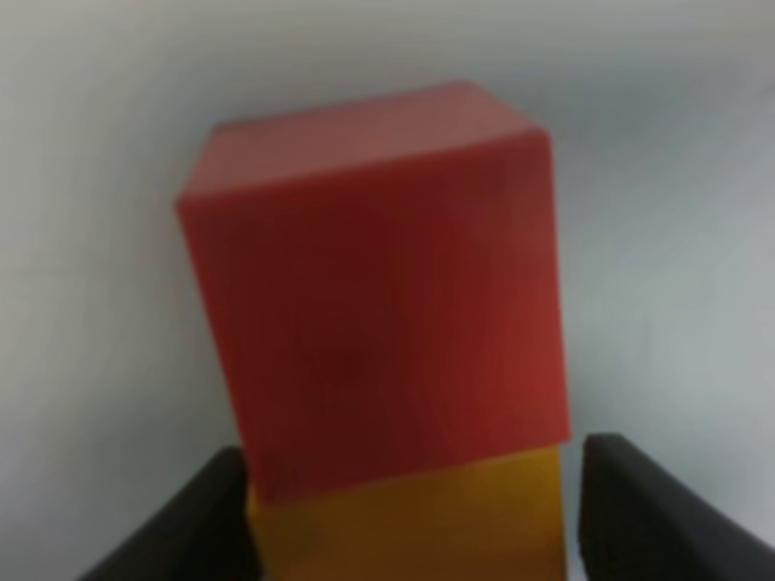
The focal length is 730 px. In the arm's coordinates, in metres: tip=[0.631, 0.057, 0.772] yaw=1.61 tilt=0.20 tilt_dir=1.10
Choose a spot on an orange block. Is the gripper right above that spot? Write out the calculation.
Orange block: pixel (406, 515)
Spot straight below the gripper: (413, 482)
Error right in the image ~ -0.004 m
Error up in the image ~ 0.006 m (measured in the arm's xy plane; from this camera angle, the point appears below the landing spot)
Image right, in the arm's axes = (cos(yaw), sin(yaw)) = (cos(1.61), sin(1.61)) = (-0.039, 0.999)
Image up, in the arm's axes = (-sin(yaw), cos(yaw)) = (-0.999, -0.039)
Move = error right * image right + error up * image up = -0.004 * (-0.039, 0.999) + 0.006 * (-0.999, -0.039) = (-0.006, -0.004) m
Goal = tip + move = (0.631, 0.057) + (-0.006, -0.004) = (0.625, 0.053) m
Distance to move = sqrt((-0.006)**2 + (-0.004)**2) = 0.007 m
Lined up (within 0.02 m)? 0.007 < 0.02, so yes
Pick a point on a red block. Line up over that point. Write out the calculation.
Red block: pixel (377, 292)
Spot straight below the gripper: (413, 482)
Error right in the image ~ -0.007 m
Error up in the image ~ 0.042 m
Image right, in the arm's axes = (cos(yaw), sin(yaw)) = (cos(1.61), sin(1.61)) = (-0.039, 0.999)
Image up, in the arm's axes = (-sin(yaw), cos(yaw)) = (-0.999, -0.039)
Move = error right * image right + error up * image up = -0.007 * (-0.039, 0.999) + 0.042 * (-0.999, -0.039) = (-0.042, -0.009) m
Goal = tip + move = (0.631, 0.057) + (-0.042, -0.009) = (0.589, 0.048) m
Distance to move = sqrt((-0.042)**2 + (-0.009)**2) = 0.043 m
Lined up already (within 0.02 m)? 0.043 >= 0.02, so no
